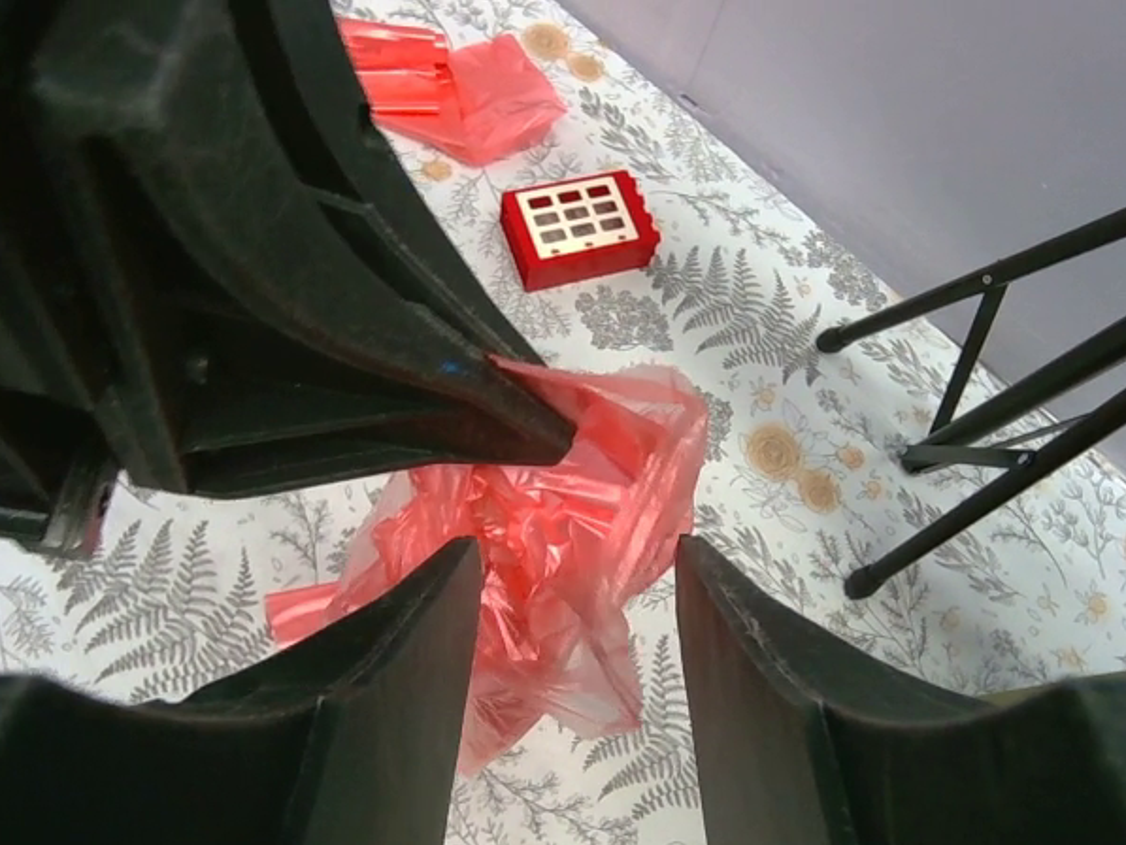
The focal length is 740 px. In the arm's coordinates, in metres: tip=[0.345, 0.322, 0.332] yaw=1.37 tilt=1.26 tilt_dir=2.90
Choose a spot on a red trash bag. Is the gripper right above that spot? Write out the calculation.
Red trash bag: pixel (576, 534)
Spot straight below the gripper: (567, 568)
Error right in the picture ≈ 0.002 m
Error up in the picture ≈ 0.007 m
Picture right, in the arm's axes = (cos(yaw), sin(yaw)) = (cos(1.37), sin(1.37)) = (0.199, 0.980)
Picture up, in the arm's axes = (-sin(yaw), cos(yaw)) = (-0.980, 0.199)
Move = error right × picture right + error up × picture up = 0.002 × (0.199, 0.980) + 0.007 × (-0.980, 0.199) = (-0.006, 0.003) m
Goal = tip + move = (0.345, 0.322) + (-0.006, 0.003) = (0.339, 0.325) m
Distance to move = √((-0.006)² + 0.003²) = 0.007 m
Lined up (within 0.02 m)? 0.007 < 0.02, so yes
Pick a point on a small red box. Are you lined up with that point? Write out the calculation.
Small red box: pixel (572, 231)
Spot straight below the gripper: (567, 568)
Error right in the picture ≈ 0.031 m
Error up in the picture ≈ 0.298 m
Picture right, in the arm's axes = (cos(yaw), sin(yaw)) = (cos(1.37), sin(1.37)) = (0.199, 0.980)
Picture up, in the arm's axes = (-sin(yaw), cos(yaw)) = (-0.980, 0.199)
Move = error right × picture right + error up × picture up = 0.031 × (0.199, 0.980) + 0.298 × (-0.980, 0.199) = (-0.286, 0.090) m
Goal = tip + move = (0.345, 0.322) + (-0.286, 0.090) = (0.059, 0.412) m
Distance to move = √((-0.286)² + 0.090²) = 0.300 m
Lined up (within 0.02 m)? 0.300 ≥ 0.02, so no
